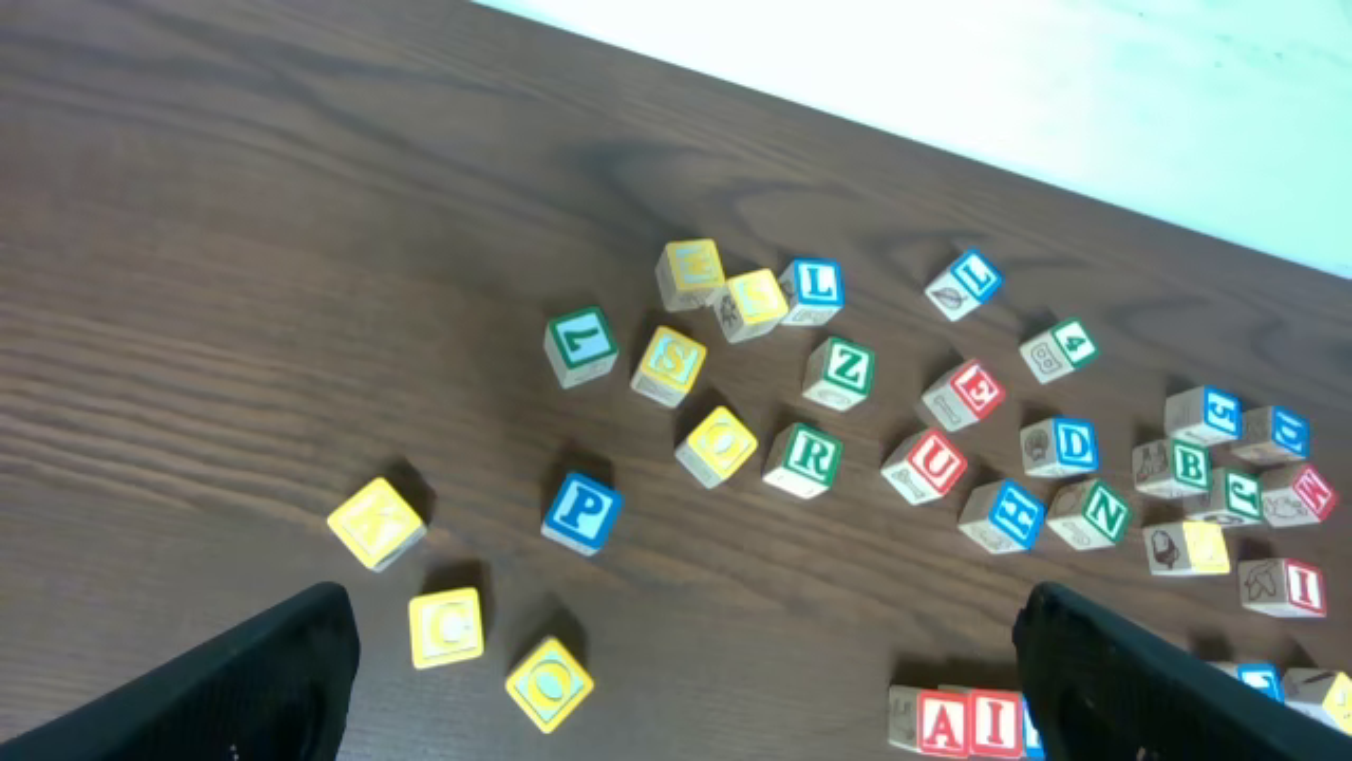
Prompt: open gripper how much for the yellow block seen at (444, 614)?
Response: 3 centimetres.

